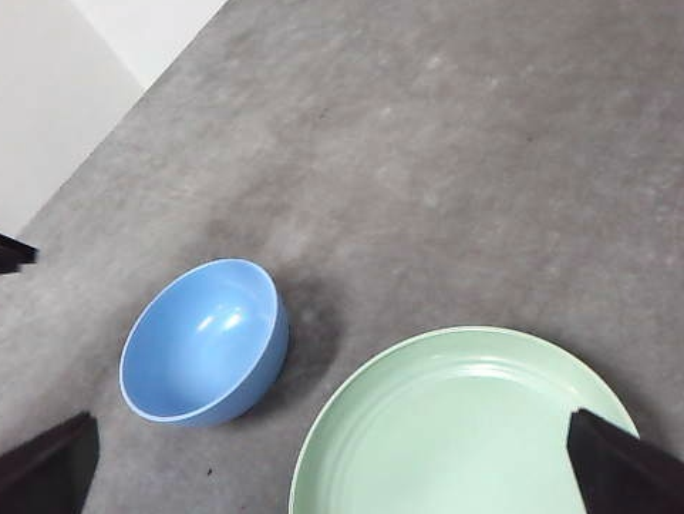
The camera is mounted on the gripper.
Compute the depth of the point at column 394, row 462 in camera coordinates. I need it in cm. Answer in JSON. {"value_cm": 39}
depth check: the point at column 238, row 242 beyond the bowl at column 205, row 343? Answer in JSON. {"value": true}
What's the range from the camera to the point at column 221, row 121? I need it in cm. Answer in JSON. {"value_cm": 75}
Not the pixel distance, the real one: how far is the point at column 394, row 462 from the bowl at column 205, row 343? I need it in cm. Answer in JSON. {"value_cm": 20}
